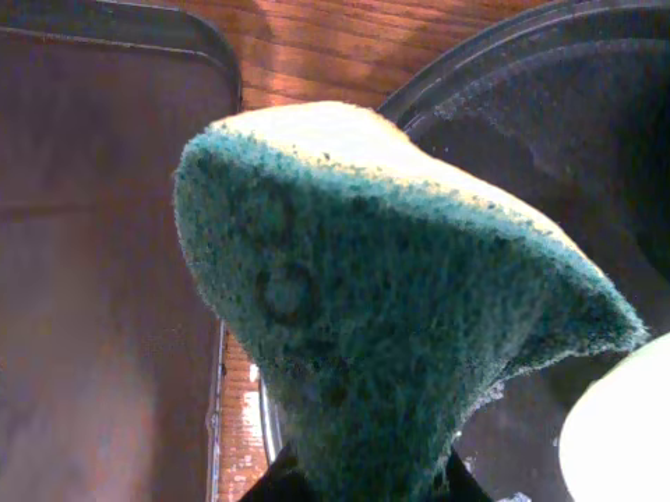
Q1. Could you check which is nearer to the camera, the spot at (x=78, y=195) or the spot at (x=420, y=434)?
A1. The spot at (x=420, y=434).

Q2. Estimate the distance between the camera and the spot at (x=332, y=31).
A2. 203 millimetres.

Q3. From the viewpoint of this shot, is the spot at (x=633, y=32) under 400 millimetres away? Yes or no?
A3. Yes.

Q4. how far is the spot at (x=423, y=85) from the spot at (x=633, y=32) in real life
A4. 102 millimetres.

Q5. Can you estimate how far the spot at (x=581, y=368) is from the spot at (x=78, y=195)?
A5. 253 millimetres.

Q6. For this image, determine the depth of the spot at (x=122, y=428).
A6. 224 millimetres.

